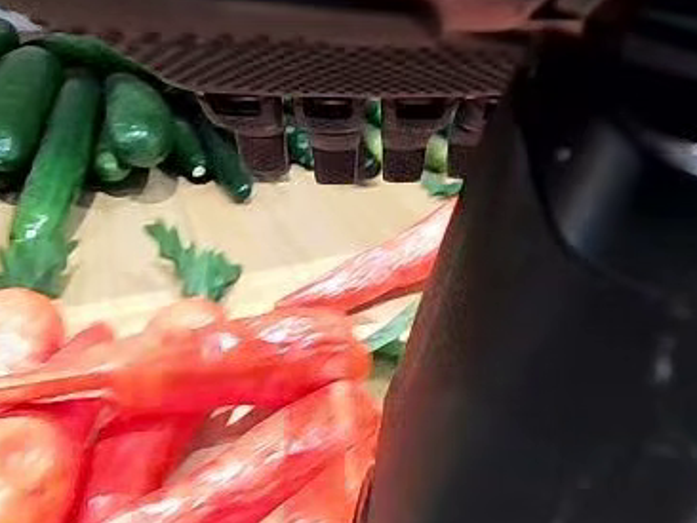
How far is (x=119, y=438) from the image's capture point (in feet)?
0.65

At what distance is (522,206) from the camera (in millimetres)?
53

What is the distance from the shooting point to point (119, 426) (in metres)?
0.20

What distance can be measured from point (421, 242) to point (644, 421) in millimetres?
262

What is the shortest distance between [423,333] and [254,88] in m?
0.04

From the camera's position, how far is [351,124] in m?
0.12

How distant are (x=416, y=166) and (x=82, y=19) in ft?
0.29

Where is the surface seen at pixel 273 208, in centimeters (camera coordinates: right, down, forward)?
(-4.9, -3.5, 37.9)

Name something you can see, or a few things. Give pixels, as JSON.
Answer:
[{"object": "carrots", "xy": [174, 373]}]

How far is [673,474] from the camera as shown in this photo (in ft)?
0.18

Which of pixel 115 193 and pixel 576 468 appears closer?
pixel 576 468

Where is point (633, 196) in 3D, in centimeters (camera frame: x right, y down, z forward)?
(2.3, -0.5, 4.6)

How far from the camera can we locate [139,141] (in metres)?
0.38

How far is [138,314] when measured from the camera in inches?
11.28

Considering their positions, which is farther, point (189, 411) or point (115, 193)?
point (115, 193)

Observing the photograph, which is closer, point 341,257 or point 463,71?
point 463,71

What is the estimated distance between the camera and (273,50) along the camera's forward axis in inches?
2.64

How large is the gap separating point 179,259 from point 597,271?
29.0cm
